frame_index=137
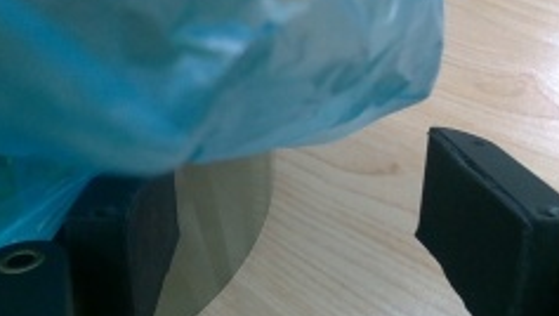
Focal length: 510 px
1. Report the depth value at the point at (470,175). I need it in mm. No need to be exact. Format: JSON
{"value_mm": 85}
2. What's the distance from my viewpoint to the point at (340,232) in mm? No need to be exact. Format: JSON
{"value_mm": 198}
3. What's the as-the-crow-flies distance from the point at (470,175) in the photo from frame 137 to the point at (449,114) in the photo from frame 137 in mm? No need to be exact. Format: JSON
{"value_mm": 150}
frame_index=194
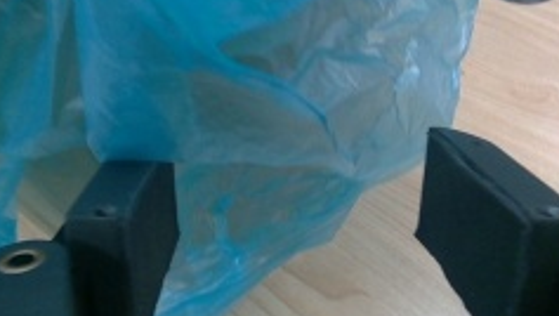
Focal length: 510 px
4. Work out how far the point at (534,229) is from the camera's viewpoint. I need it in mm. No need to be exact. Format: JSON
{"value_mm": 71}
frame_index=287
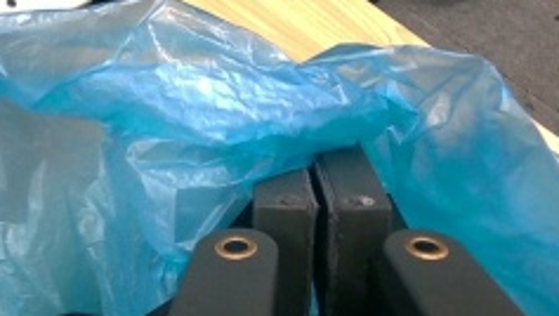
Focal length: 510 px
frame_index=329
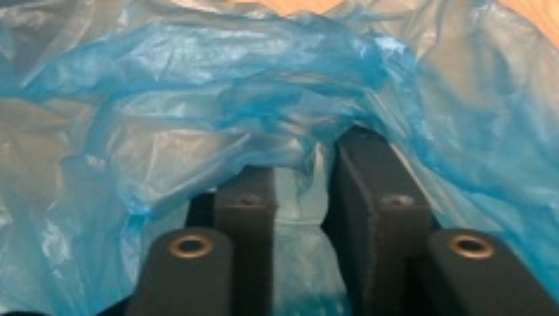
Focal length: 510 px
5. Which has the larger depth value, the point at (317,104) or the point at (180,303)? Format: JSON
{"value": "point at (317,104)"}
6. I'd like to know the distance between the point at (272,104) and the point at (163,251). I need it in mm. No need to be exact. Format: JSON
{"value_mm": 49}
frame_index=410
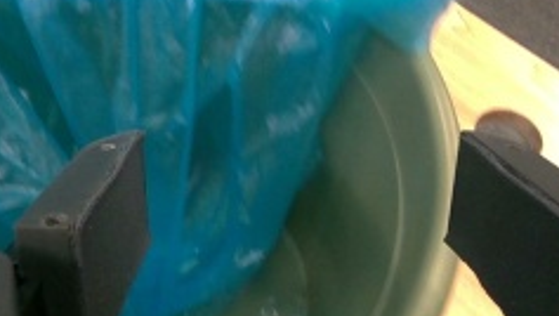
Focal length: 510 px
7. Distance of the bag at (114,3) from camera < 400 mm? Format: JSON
{"value": true}
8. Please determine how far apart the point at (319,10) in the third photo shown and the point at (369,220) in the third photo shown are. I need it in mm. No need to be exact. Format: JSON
{"value_mm": 501}
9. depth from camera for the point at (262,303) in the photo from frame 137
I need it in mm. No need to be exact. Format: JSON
{"value_mm": 184}
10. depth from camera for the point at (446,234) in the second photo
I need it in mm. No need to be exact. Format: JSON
{"value_mm": 94}
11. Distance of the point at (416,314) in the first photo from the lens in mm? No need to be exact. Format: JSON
{"value_mm": 177}
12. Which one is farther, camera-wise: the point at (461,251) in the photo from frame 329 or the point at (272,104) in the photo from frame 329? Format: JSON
{"value": "point at (272,104) in the photo from frame 329"}
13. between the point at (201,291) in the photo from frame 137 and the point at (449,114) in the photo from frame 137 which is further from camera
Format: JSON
{"value": "point at (449,114) in the photo from frame 137"}
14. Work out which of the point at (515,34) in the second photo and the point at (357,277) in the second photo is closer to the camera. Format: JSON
{"value": "point at (357,277) in the second photo"}
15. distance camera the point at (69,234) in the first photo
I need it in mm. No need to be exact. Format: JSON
{"value_mm": 70}
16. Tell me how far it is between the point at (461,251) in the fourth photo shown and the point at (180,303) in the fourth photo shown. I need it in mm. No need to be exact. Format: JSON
{"value_mm": 40}
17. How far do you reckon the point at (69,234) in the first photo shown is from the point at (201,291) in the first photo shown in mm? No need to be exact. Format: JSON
{"value_mm": 113}
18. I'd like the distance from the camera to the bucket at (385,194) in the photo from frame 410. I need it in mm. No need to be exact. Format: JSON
{"value_mm": 183}
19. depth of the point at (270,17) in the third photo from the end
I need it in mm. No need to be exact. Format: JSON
{"value_mm": 547}
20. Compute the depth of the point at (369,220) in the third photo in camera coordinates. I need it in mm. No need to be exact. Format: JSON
{"value_mm": 82}
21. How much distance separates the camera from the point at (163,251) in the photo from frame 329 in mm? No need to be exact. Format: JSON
{"value_mm": 72}
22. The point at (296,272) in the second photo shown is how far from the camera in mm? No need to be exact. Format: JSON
{"value_mm": 254}
